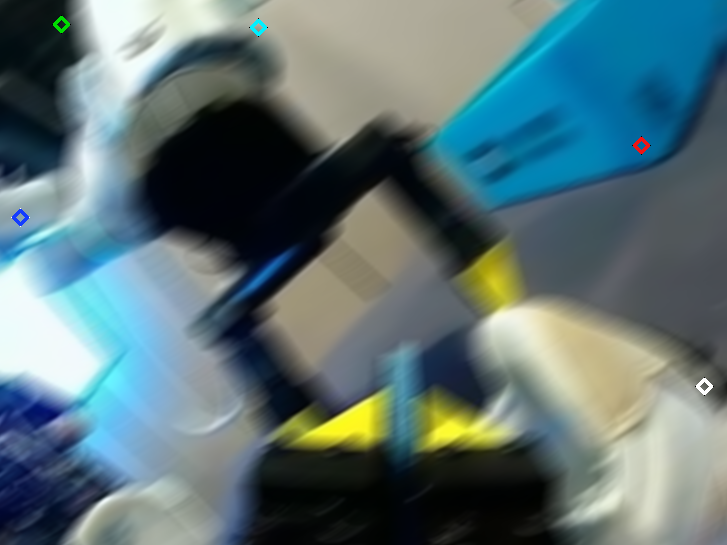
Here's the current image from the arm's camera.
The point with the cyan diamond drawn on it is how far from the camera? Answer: 1.814 meters
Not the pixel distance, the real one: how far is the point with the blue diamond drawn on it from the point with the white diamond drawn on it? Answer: 0.693 meters
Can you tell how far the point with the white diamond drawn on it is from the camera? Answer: 0.088 meters
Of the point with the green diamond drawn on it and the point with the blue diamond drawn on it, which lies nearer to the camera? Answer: the point with the blue diamond drawn on it
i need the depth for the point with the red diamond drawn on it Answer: 0.328 meters
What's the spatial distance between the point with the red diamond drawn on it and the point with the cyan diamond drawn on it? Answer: 1.932 meters
